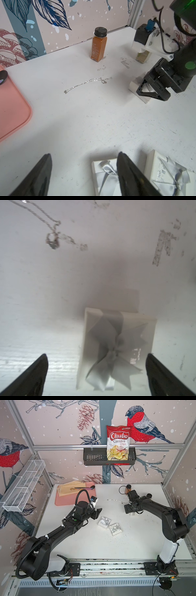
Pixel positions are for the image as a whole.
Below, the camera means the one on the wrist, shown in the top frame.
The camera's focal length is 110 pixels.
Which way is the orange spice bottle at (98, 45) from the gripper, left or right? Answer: Right
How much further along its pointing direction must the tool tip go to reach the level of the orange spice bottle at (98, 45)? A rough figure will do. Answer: 14 inches
